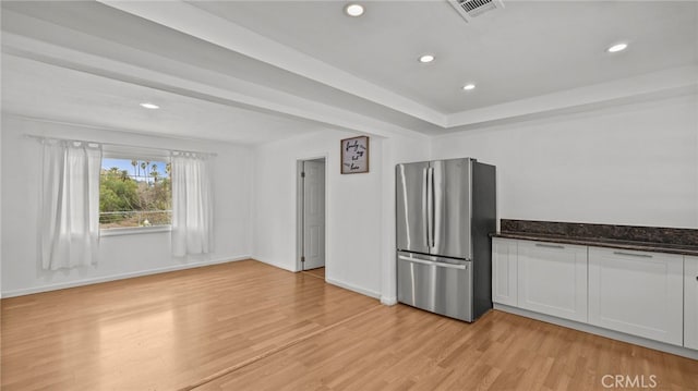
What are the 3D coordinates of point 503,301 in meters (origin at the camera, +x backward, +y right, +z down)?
(-3.52, 1.81, 1.24)

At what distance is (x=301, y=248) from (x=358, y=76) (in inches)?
140

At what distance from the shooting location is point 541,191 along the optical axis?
358 centimetres

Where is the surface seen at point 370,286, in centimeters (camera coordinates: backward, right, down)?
(-417, 30, 127)

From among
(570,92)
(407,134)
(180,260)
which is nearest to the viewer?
(570,92)

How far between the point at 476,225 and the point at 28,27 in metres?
3.75

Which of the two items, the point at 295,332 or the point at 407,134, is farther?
the point at 407,134

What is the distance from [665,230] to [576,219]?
690 mm

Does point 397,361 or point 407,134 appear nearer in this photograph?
point 397,361

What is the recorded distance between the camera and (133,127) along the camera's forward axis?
468 cm

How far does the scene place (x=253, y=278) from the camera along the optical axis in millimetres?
5020

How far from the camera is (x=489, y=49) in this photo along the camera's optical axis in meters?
2.24

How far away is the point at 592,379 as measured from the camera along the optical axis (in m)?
2.25

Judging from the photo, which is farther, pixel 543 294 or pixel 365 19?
pixel 543 294

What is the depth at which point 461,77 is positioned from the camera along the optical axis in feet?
8.99

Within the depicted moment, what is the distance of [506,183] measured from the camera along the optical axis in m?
3.83

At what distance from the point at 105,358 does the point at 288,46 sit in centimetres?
296

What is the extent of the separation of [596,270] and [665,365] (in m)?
0.82

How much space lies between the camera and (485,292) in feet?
11.5

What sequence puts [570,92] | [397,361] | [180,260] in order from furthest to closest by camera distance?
[180,260]
[570,92]
[397,361]

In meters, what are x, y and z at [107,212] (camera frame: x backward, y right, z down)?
(-4.86, -3.91, 0.28)

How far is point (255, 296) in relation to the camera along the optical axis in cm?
411

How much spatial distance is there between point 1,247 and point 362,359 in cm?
501
